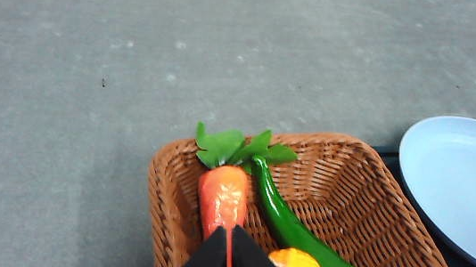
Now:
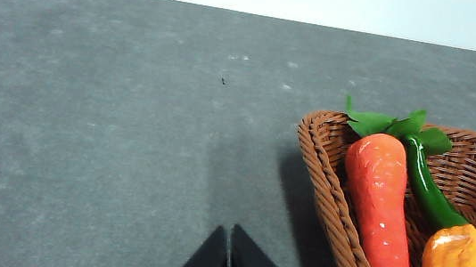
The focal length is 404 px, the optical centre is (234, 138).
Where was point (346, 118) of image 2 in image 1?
[196, 148]
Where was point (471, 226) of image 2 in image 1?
[293, 251]
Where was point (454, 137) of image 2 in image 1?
[303, 144]
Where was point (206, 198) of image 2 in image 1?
[76, 238]
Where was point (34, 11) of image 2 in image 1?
out of view
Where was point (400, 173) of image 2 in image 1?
[240, 203]
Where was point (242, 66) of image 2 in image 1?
[125, 56]
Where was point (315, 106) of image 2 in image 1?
[198, 98]
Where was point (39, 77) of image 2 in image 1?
out of view
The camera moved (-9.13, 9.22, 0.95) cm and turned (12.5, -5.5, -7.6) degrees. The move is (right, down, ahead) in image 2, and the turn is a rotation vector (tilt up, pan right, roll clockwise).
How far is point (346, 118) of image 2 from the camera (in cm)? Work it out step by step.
In image 1: (196, 148)
Lens distortion: small
Corrected for the turn = (196, 148) rotated by (-12.5, 5.5, 7.6) degrees = (227, 235)
Disparity in x = 227 - 346 = -119 px
Pixels from centre = 227 - 234 = -7 px
Depth = (focal length * move right - pixels from centre * move ahead) / disparity = (404 * (-9.13) - (-7) * 0.95) / (-119) = (-3688.52 - (-6.65)) / (-119) = -3681.87 / (-119) = 30.9 cm
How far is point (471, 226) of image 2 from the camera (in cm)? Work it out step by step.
In image 1: (293, 251)
Lens distortion: small
Corrected for the turn = (293, 251) rotated by (-12.5, 5.5, 7.6) degrees = (317, 368)
Disparity in x = 317 - 471 = -154 px
Pixels from centre = 317 - 234 = 83 px
Depth = (focal length * move right - pixels from centre * move ahead) / disparity = (404 * (-9.13) - 83 * 0.95) / (-154) = (-3688.52 - 78.85) / (-154) = -3767.37 / (-154) = 24.5 cm
